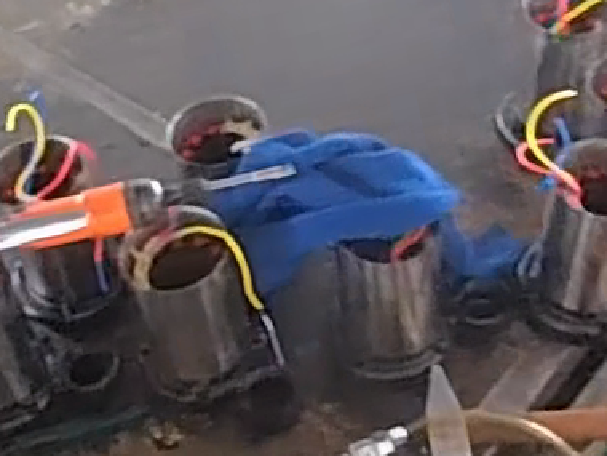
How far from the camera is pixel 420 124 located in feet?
3.950

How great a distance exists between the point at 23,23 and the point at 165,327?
1.999 feet

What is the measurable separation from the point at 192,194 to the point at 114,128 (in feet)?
1.214

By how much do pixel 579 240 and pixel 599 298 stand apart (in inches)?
3.20

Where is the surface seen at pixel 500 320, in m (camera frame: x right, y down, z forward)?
(0.186, 0.087, 0.967)

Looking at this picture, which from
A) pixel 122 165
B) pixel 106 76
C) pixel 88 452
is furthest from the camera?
pixel 106 76

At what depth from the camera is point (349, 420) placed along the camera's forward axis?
931mm

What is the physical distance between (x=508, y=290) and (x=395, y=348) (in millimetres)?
140

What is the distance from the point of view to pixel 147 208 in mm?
850

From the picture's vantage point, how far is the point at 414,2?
1.358 m

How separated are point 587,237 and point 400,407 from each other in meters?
0.226

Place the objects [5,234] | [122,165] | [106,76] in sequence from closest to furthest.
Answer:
[5,234] < [122,165] < [106,76]

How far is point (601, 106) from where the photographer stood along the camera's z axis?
0.968 m

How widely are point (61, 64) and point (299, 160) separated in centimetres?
53.3

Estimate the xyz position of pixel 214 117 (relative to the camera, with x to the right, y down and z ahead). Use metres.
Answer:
(-0.085, -0.105, 0.979)

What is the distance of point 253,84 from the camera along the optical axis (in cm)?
127.1

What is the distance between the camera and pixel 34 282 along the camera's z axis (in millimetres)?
993

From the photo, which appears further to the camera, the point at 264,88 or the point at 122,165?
the point at 264,88

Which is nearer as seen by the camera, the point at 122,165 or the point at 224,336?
the point at 224,336

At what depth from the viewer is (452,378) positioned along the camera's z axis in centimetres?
95.4

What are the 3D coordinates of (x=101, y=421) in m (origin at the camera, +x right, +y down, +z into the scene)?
(-0.182, 0.174, 0.935)

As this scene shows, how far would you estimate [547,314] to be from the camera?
0.956 meters
